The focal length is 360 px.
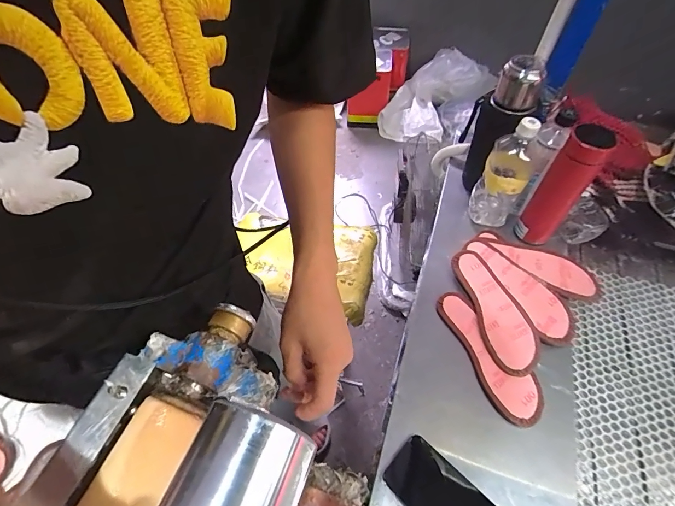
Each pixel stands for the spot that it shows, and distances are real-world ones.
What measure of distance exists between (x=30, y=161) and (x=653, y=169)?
34.76 inches

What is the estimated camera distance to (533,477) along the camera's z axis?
0.455 meters

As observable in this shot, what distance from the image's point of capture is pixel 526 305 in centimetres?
57.6

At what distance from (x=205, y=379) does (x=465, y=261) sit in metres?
0.487

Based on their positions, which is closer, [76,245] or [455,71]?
[76,245]

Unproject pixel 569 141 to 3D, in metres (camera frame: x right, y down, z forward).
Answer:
(0.354, -0.170, 0.554)

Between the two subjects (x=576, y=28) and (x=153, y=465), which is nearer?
(x=153, y=465)

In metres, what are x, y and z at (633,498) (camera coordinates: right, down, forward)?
(0.390, 0.324, 0.479)

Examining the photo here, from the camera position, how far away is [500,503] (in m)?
0.446

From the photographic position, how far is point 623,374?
1.864 feet

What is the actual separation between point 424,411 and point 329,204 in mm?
336

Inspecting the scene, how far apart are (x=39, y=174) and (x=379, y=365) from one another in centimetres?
126.2

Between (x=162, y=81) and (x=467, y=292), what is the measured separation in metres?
0.549

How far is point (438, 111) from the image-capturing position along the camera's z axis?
80.77 inches

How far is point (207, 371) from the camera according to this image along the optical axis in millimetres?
280

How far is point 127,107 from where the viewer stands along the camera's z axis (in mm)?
194

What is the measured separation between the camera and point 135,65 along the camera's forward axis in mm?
184

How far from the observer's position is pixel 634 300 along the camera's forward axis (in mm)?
620

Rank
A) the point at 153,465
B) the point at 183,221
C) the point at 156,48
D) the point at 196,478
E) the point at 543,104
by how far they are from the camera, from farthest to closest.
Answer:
the point at 543,104
the point at 183,221
the point at 153,465
the point at 156,48
the point at 196,478

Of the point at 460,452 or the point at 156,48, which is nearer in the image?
the point at 156,48

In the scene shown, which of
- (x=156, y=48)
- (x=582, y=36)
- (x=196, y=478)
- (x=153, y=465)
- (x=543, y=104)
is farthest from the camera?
(x=543, y=104)

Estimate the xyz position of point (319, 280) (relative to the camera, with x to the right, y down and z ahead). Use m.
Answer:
(-0.018, 0.027, 0.358)

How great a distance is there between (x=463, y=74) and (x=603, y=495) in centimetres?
197.1
